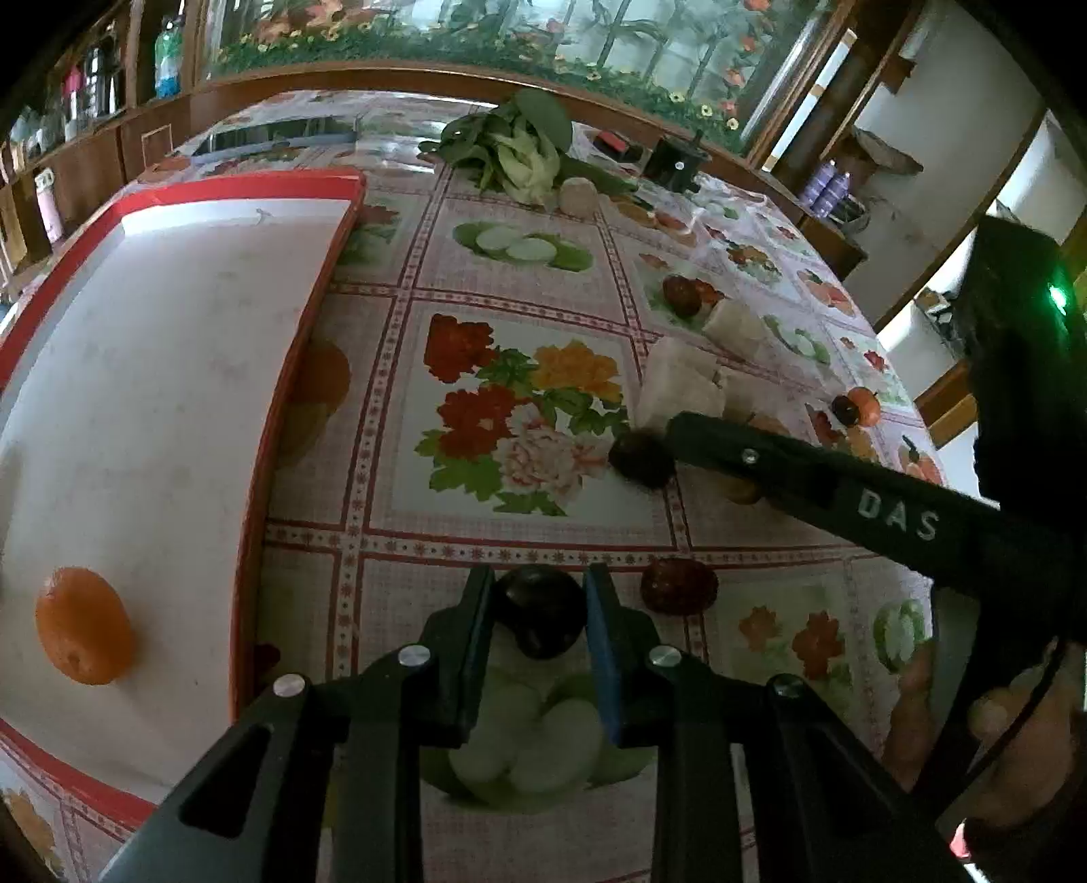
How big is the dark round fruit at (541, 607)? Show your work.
True size ≈ 2.3 cm
Endpoints: (511, 631), (575, 581)
Size in pixels = √((575 - 511)² + (631 - 581)²) = 81 px
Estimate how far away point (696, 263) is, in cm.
29.2
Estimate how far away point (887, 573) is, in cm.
19.3
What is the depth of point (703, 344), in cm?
23.0
